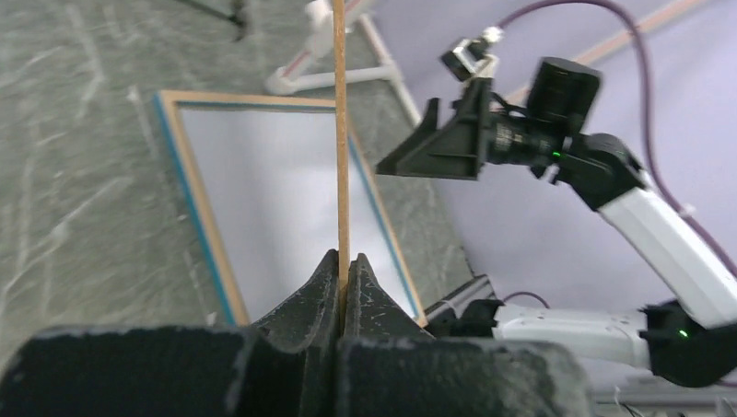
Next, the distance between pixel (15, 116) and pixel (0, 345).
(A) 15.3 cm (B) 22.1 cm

(B)

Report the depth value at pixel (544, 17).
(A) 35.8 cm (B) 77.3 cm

(B)

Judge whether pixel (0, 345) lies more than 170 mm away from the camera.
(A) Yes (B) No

(A)

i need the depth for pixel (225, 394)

3.1 cm

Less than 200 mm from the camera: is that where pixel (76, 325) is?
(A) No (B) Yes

(A)

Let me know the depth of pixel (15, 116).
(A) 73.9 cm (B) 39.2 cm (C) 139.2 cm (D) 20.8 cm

(B)

